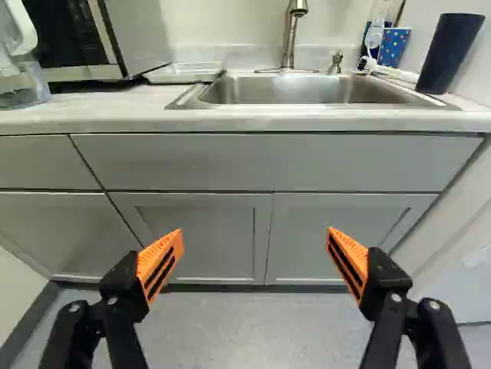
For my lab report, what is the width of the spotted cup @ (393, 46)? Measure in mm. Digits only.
82
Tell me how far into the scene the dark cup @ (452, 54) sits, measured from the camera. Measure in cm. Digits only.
41.3
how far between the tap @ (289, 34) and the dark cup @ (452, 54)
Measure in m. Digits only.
0.475
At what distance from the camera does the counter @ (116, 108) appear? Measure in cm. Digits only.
39.7
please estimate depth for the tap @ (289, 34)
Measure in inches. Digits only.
25.3
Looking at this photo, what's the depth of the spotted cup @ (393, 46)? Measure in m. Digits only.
0.627
